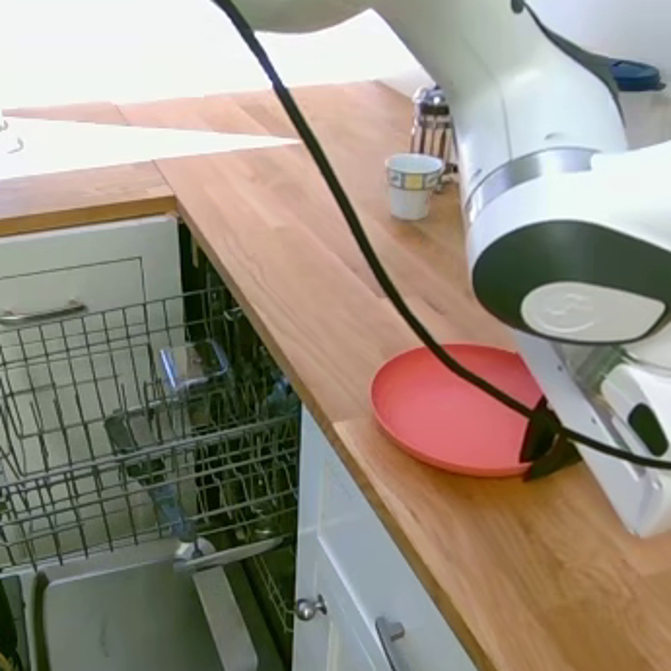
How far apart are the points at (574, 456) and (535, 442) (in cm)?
4.6
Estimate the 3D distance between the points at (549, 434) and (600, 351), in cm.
14.0
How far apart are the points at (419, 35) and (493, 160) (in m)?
0.08
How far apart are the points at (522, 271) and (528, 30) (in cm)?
13.9
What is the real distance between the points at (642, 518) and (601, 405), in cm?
7.7
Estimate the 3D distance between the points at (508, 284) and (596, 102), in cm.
12.4
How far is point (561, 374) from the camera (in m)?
0.54
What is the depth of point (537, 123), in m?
0.41
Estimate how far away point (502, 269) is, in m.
0.39
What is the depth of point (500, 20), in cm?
39.9
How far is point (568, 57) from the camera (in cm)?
43.5
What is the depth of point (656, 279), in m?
0.37
